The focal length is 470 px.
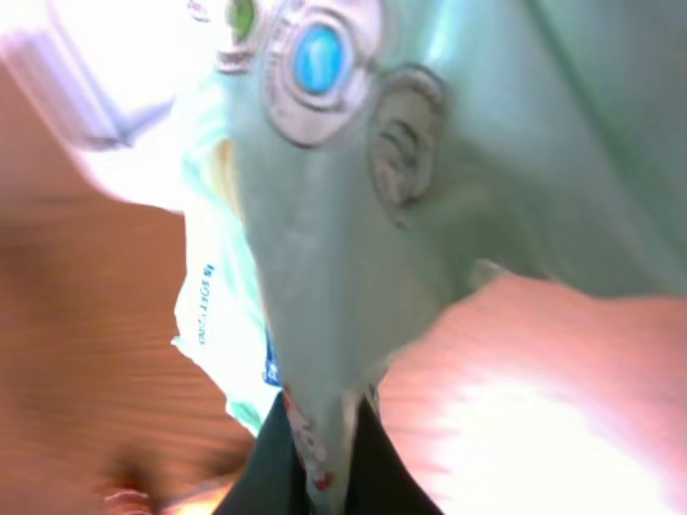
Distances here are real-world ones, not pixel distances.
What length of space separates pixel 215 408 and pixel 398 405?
10.2cm

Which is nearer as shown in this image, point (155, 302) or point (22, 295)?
point (155, 302)

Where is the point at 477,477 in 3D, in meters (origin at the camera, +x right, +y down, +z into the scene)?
(0.057, 0.095, 0.204)

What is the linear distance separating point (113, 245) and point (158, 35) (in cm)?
11.1

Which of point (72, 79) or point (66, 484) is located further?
point (66, 484)

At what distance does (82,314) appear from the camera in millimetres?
266

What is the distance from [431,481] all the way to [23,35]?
30.3 centimetres

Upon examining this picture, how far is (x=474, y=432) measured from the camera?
7.83 inches

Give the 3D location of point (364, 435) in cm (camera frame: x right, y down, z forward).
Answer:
(0.3, 2.7, 7.1)

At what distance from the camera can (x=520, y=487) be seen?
198 millimetres

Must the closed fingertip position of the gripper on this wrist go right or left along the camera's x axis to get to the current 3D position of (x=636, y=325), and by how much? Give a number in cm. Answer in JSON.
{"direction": "right", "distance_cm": 11.0}

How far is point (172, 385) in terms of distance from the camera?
25.3cm

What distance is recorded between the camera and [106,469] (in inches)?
11.44

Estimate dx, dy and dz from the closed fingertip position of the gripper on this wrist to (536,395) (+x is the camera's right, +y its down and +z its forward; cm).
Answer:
(8.2, 2.0, 9.2)

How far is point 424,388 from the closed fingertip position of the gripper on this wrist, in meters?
0.117

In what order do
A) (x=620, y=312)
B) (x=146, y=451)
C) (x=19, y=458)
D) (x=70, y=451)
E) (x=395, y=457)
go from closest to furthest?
(x=395, y=457), (x=620, y=312), (x=146, y=451), (x=70, y=451), (x=19, y=458)

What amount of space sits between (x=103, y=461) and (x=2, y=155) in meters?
0.201

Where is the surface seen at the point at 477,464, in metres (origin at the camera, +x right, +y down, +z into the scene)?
(0.057, 0.088, 0.202)

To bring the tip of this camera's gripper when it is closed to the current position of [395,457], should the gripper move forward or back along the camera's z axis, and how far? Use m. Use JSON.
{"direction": "back", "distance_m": 0.029}

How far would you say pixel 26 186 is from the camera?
258mm

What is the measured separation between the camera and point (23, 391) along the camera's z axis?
304 millimetres

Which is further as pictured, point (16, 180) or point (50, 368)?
point (50, 368)

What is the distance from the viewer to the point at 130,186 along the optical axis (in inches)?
9.07

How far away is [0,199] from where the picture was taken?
268 mm

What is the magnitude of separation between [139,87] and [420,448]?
21.1 centimetres

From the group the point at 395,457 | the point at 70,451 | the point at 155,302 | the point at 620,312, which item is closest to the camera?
the point at 395,457
